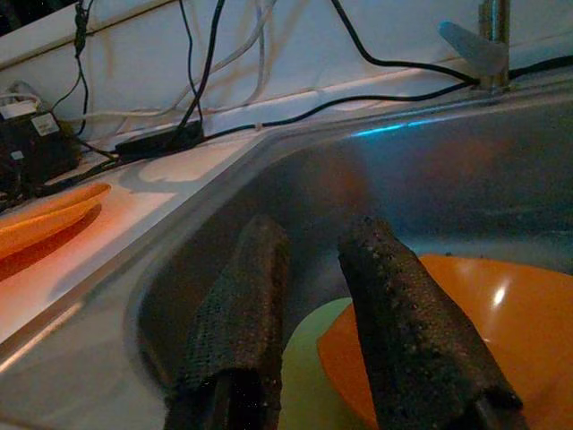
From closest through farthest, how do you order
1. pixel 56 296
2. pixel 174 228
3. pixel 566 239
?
pixel 56 296 → pixel 174 228 → pixel 566 239

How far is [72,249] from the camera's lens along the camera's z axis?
292mm

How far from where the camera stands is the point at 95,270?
0.794 ft

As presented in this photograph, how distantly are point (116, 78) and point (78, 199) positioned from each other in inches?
12.41

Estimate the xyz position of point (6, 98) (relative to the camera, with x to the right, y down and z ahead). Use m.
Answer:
(-0.511, -0.204, 0.657)

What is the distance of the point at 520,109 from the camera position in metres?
0.37

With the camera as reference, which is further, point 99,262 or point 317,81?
point 317,81

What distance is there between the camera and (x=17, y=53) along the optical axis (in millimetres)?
620

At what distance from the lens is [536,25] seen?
406 mm

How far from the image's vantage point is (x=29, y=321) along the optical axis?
0.20m

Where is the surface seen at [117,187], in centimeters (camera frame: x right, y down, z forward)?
(-21.0, -2.8, 44.8)

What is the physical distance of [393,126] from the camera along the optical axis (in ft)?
1.32

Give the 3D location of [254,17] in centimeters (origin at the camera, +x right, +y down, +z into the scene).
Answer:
(-4.1, -25.5, 47.3)

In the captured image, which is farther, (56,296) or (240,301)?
(56,296)

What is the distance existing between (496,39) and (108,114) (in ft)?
1.96

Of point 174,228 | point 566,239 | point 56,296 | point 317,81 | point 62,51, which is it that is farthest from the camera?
point 62,51

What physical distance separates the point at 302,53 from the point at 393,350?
49.4cm

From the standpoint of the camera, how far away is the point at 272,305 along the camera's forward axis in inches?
2.61

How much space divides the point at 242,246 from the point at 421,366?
0.143ft

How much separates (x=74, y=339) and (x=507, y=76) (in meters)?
0.44

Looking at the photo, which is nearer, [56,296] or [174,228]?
[56,296]

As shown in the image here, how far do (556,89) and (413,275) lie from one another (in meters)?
0.41

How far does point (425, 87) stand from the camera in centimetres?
45.8
